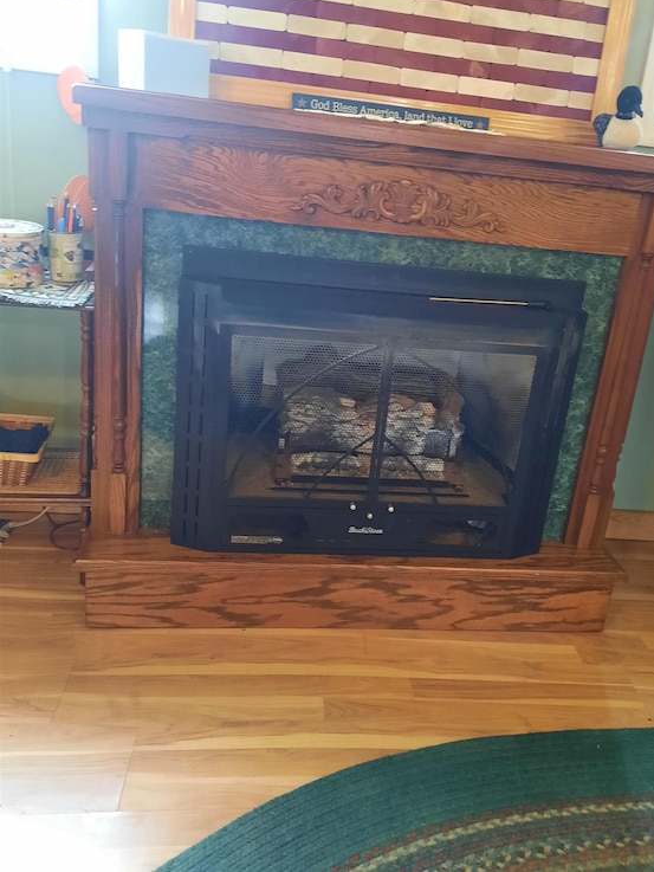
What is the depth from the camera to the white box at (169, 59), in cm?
136.6
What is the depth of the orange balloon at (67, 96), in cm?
154.6
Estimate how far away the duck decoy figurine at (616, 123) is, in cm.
143.0
